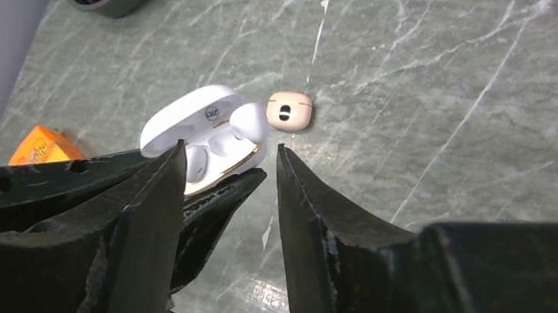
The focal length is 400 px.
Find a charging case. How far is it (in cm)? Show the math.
Pixel: (196, 119)
Endpoints: (178, 99), (220, 180)
Apparent size = sqrt((220 - 178)**2 + (180 - 99)**2) = 91 px
True size ~ 4.2 cm
Distance from the camera = focal length * true size / apparent size = 400 * 4.2 / 91 = 18.5 cm
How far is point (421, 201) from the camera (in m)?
0.406
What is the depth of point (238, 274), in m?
0.451
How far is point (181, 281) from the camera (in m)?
0.208
